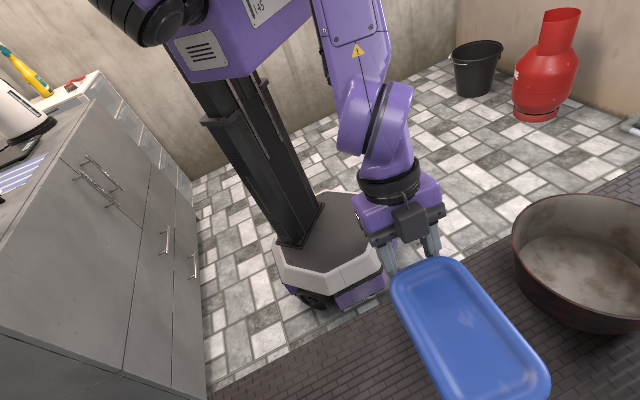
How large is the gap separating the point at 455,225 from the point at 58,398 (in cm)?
143.7

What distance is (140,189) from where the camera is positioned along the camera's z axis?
128.6cm

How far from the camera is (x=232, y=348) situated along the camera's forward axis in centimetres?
121.6

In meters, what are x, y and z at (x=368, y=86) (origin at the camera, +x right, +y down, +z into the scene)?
(0.044, -0.102, 0.262)

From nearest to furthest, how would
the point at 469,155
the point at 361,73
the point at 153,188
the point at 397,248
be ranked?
the point at 361,73 < the point at 397,248 < the point at 153,188 < the point at 469,155

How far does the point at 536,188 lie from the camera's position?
51.75 inches

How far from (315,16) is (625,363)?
481 mm

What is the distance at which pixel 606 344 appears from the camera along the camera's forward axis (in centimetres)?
32.4

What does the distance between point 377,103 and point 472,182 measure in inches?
54.10

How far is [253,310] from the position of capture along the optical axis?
131.0 cm

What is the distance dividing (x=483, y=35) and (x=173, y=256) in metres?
2.377

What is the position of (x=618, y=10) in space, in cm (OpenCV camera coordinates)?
(130.0, -82.5, 127.0)

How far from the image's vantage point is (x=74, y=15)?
57.73 inches

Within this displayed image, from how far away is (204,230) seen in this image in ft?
5.868

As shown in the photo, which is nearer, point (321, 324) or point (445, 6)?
point (321, 324)

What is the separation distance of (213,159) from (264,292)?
122.6 cm

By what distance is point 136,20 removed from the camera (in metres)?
0.394

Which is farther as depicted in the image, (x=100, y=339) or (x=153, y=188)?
(x=153, y=188)

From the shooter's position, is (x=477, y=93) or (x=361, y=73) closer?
(x=361, y=73)

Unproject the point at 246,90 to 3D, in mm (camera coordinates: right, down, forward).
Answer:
(-205, -305, 812)

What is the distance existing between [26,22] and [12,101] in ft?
2.301

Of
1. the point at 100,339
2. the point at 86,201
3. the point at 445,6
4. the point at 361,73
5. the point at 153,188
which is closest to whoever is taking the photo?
the point at 361,73

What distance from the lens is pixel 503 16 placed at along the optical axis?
5.951ft
